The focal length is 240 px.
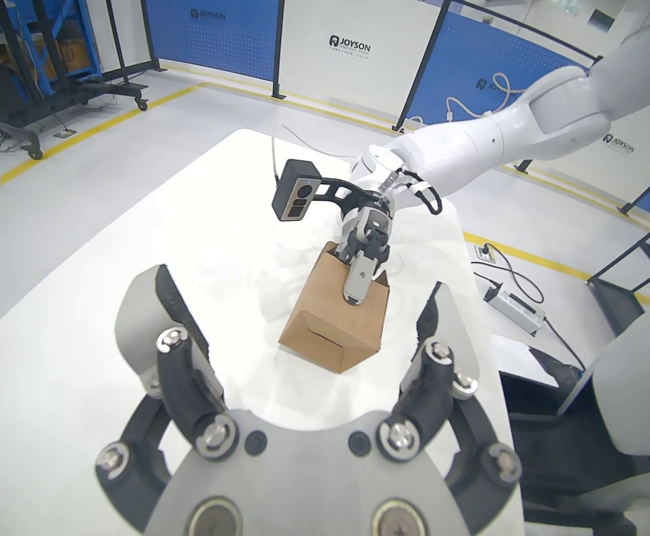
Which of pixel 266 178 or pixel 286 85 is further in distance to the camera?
pixel 286 85

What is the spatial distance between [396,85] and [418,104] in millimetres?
302

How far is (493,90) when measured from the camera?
2185 millimetres

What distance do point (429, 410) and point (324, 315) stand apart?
148 millimetres

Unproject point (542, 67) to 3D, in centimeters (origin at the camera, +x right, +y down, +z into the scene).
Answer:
(208.0, -184.1, 191.6)

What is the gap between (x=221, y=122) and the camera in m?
2.091

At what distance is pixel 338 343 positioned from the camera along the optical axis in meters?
0.232

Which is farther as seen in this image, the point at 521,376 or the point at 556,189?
the point at 556,189

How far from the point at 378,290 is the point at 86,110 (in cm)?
286.3

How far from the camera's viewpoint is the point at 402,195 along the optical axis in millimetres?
344

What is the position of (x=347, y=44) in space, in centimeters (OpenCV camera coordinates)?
(36.5, -224.3, 227.5)

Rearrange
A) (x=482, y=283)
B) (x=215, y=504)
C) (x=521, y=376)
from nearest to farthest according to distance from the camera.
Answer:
(x=215, y=504) < (x=521, y=376) < (x=482, y=283)

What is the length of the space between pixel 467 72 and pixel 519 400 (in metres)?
2.888

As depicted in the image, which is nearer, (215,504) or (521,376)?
(215,504)

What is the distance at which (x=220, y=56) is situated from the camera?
102.11 inches

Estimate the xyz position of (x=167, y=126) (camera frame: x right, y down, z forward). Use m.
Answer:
(-1.141, -1.172, 1.875)

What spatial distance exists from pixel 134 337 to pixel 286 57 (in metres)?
3.343

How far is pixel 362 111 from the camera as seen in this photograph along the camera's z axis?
2.697 m

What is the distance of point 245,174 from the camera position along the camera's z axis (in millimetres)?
497

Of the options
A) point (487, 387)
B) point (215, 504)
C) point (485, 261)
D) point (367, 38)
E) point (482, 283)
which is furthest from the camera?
point (367, 38)

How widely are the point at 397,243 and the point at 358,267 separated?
0.261 meters

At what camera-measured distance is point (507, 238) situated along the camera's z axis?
170.3cm

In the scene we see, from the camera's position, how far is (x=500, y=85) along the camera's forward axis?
2.137 m
